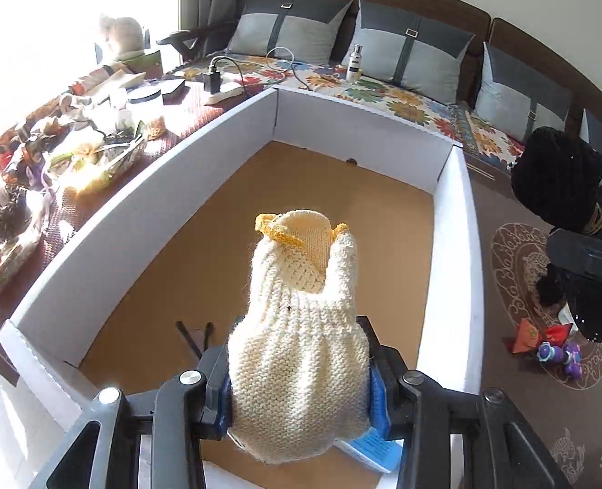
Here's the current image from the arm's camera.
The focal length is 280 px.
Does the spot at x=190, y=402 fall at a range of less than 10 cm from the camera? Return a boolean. true
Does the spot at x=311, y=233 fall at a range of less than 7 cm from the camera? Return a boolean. false
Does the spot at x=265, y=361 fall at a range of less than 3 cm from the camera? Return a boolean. false
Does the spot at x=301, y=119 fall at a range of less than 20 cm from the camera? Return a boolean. false
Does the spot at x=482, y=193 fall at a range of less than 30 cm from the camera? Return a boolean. false
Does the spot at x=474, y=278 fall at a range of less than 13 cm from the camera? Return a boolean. false
